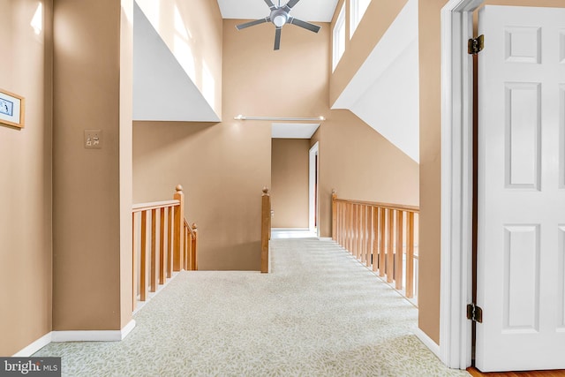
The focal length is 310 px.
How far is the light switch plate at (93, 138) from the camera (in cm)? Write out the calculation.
Opposite edges: (93, 129), (93, 148)
True span ≈ 11.6 cm
Span in the image = 148 - 129 = 19 px
Distance = focal length * true span / span in the image = 310 * 11.6 / 19 = 189.3 cm
